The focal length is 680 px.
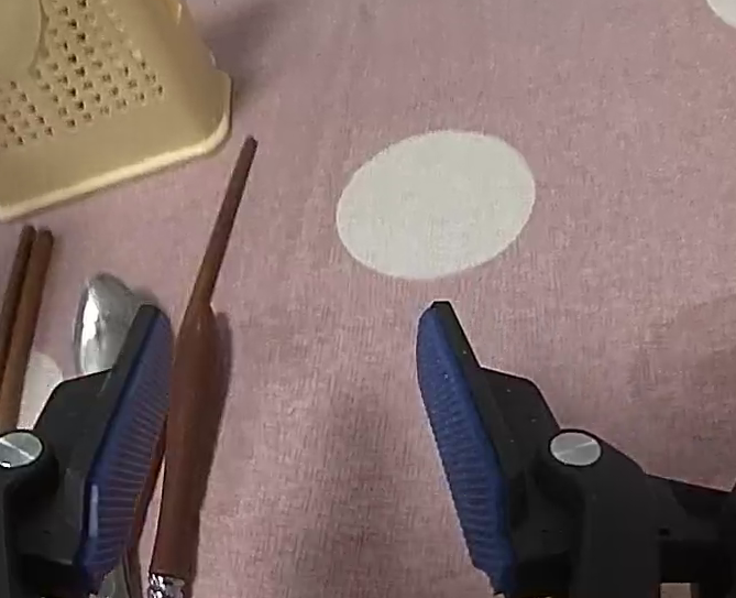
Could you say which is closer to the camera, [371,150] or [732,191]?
[732,191]

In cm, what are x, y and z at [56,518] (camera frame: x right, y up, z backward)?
(-3.5, -2.7, -7.1)

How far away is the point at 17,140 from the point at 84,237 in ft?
0.184

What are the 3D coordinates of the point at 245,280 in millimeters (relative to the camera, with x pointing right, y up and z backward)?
(-44, 6, -245)

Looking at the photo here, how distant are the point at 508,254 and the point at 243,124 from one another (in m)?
0.148

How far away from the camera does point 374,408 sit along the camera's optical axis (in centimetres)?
20.0

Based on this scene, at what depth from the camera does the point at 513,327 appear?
202 millimetres

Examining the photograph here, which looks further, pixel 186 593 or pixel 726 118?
pixel 726 118

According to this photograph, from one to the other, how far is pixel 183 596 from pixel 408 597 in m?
0.064

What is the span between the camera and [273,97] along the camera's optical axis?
306mm

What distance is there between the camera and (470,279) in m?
0.216

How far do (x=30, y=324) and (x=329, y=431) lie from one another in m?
0.143

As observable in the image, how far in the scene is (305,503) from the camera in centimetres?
18.7

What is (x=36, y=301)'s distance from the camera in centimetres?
26.6

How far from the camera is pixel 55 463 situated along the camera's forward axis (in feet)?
0.254

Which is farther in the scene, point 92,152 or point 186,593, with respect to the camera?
point 92,152

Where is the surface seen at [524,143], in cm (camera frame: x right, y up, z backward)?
(5.9, 5.6, -24.4)

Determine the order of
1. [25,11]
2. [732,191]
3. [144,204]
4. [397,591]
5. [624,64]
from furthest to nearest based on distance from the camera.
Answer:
[144,204]
[624,64]
[25,11]
[732,191]
[397,591]

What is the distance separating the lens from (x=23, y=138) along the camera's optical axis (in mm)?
274

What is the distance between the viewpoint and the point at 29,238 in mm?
287

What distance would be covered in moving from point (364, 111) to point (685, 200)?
14.1 centimetres

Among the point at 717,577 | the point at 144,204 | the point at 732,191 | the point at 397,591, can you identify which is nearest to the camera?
the point at 717,577

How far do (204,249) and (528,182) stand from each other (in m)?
0.126
